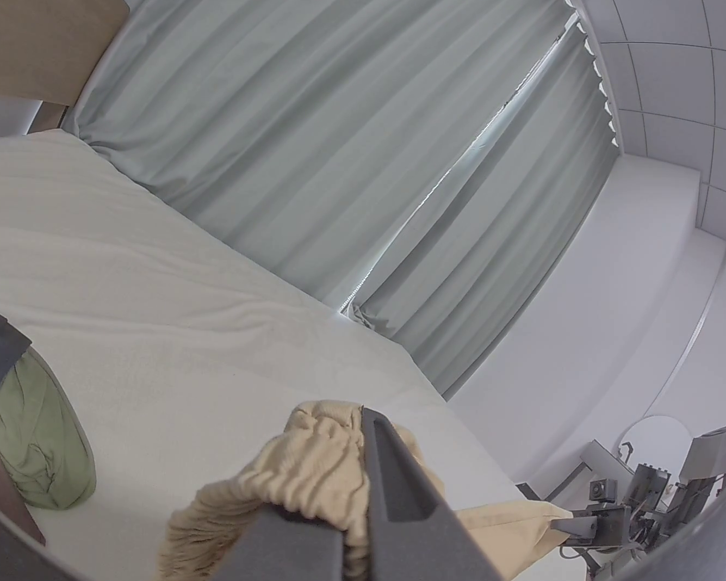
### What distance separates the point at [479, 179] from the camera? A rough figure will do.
Estimated at 137 centimeters.

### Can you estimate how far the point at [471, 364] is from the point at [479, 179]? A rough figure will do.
I get 144 centimeters.

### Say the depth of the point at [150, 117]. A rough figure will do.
Somewhere near 71 centimeters.

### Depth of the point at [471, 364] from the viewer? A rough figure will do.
It's about 216 centimeters away.

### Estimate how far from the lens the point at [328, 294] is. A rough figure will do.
Looks like 137 centimeters.

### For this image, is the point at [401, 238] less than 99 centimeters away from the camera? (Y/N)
N

